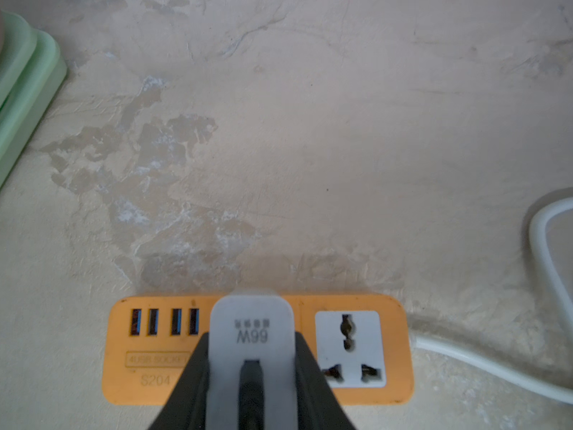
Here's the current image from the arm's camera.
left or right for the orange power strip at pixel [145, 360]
Left, I think.
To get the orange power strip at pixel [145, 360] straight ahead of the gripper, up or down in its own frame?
It's down.
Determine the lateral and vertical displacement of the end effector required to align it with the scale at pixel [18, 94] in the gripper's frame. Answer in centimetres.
Move the gripper 16.9 centimetres left and 8.1 centimetres up.
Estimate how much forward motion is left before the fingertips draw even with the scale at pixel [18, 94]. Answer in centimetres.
12.4 centimetres forward.
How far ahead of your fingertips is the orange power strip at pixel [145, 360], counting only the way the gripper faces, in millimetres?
About 18 millimetres, forward only.
